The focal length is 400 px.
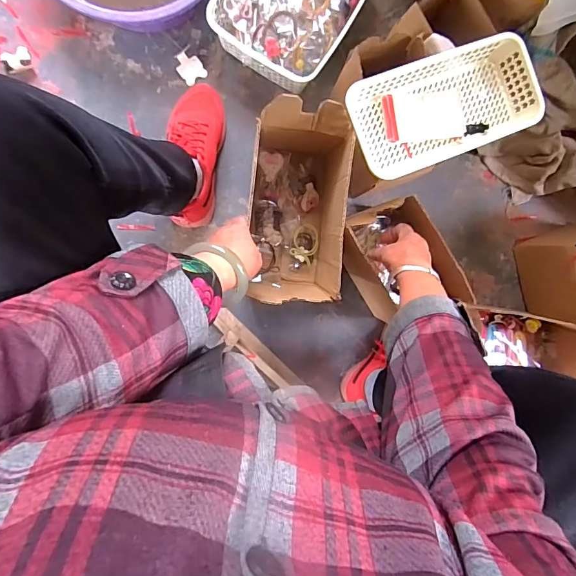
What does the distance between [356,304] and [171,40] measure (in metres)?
0.57

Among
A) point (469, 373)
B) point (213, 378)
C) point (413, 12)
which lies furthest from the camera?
point (413, 12)

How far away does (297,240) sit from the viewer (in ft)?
2.31

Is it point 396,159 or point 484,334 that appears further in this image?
point 484,334

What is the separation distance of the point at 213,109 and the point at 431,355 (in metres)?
0.53

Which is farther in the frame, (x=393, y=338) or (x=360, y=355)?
(x=360, y=355)

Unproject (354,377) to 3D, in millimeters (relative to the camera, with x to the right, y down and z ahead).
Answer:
(122, 159, 722)

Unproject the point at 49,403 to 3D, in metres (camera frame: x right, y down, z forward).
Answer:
(-0.136, 0.065, 0.252)

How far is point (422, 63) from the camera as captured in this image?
493mm

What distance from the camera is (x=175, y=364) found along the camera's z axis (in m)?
0.34

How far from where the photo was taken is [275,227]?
0.70m

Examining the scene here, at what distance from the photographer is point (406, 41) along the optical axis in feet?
1.82

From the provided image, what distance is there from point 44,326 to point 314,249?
0.50 metres

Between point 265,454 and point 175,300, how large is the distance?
0.541 feet

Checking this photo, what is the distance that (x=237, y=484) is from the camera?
7.66 inches

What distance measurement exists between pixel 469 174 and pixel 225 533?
2.500 ft

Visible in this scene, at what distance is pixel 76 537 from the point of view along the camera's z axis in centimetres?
14.8

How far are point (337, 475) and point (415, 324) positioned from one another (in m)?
0.23

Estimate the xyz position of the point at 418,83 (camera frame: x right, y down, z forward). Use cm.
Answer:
(18.6, -28.9, 52.7)

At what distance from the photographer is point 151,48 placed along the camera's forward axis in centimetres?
67.4

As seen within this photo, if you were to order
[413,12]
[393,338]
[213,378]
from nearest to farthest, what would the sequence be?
[213,378] → [393,338] → [413,12]

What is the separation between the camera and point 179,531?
166mm

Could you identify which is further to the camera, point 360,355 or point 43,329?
point 360,355
